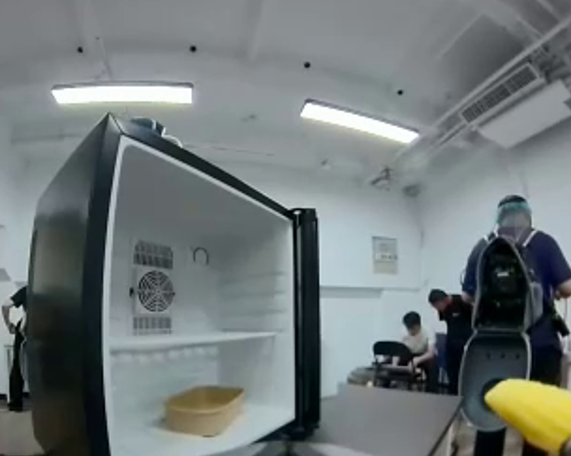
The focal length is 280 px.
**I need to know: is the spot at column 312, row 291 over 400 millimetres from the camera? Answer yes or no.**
yes

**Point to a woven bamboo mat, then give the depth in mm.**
no woven bamboo mat visible

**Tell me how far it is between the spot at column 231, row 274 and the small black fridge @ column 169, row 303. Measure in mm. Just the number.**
166

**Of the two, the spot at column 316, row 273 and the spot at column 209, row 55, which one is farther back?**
spot at column 209, row 55

